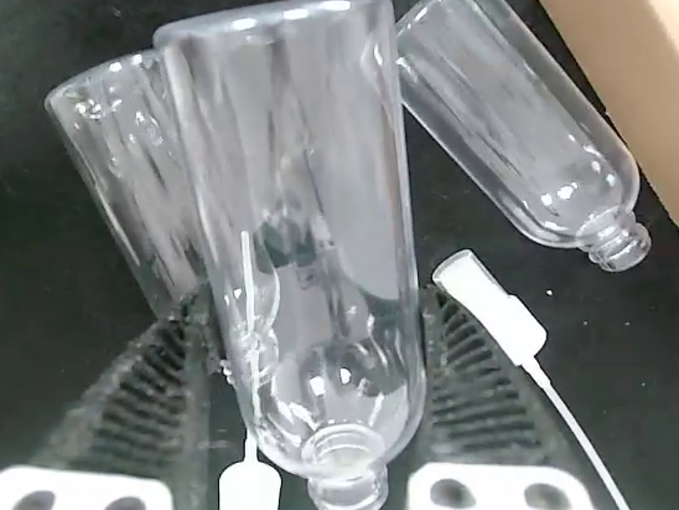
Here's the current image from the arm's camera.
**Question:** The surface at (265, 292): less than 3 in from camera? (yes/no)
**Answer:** No

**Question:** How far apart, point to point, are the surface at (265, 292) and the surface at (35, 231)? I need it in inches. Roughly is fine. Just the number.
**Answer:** 4

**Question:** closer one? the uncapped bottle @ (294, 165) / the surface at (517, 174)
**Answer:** uncapped bottle @ (294, 165)

